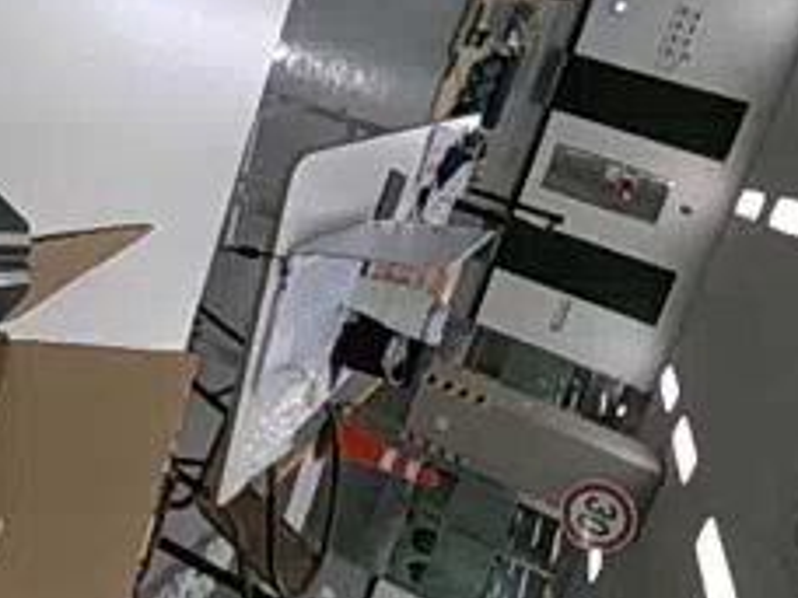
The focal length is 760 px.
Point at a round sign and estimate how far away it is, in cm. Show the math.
Position in the image: (596, 501)
Endpoints: (565, 515), (635, 515)
Apparent size = 635 - 565 = 70 px
Physical size ~ 41.3 cm
Distance = focal length * physical size / apparent size = 760 * 41.3 / 70 = 448.4 cm
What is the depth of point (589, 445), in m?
7.756
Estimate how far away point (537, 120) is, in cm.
1005.5
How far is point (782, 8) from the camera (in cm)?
882.2
